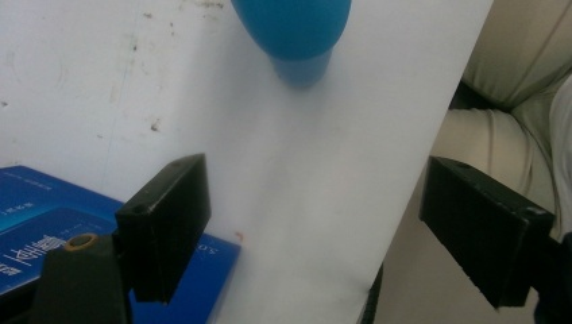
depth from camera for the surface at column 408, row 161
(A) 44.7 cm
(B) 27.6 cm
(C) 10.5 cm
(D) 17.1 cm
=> (B) 27.6 cm
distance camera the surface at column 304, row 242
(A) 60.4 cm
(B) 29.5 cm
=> (B) 29.5 cm
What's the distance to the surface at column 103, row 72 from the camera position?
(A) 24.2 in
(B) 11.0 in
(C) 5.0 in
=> (B) 11.0 in
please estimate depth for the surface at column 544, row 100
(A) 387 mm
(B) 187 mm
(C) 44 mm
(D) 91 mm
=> (A) 387 mm
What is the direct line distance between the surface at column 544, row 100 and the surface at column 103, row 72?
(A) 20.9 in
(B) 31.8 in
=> (A) 20.9 in
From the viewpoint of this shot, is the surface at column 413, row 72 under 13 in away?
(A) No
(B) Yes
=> (B) Yes
